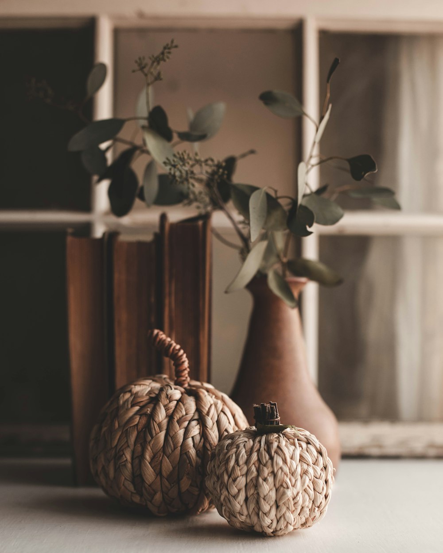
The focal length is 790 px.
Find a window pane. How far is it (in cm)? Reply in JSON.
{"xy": [227, 84], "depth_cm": 84.7}
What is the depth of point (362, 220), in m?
0.829
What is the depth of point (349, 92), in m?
0.848
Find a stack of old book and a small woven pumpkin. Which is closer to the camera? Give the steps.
Stack of old book: pixel (133, 309), depth: about 70.8 cm
Small woven pumpkin: pixel (161, 438), depth: about 58.3 cm
Compare the depths: 58.3 < 70.8
Answer: small woven pumpkin
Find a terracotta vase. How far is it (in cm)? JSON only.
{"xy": [283, 368], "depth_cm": 69.0}
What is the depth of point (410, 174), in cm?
84.1
